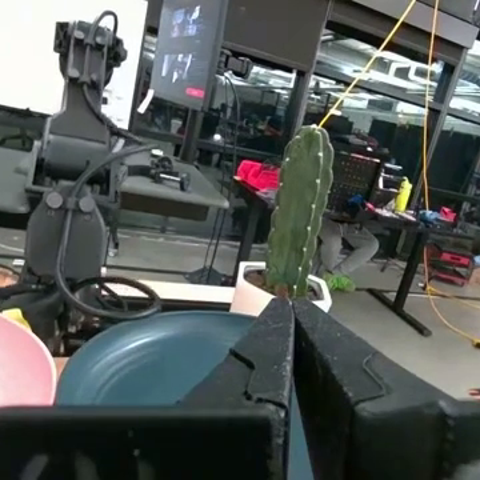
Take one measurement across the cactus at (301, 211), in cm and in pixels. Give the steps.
True size ≈ 6.0 cm
Opposite edges: (276, 206), (321, 215)
Size in pixels = √((321 − 276)² + (215 − 206)²) = 46 px
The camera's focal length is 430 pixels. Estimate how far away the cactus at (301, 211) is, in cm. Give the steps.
Depth = focal length × true size / size in pixels = 430 × 6.0 / 46 = 56.1 cm
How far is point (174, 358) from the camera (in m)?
0.301
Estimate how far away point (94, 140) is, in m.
0.442
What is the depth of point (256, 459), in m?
0.035
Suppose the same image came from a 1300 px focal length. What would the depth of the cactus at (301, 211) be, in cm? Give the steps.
Depth = focal length × true size / size in pixels = 1300 × 6.0 / 46 = 169.6 cm
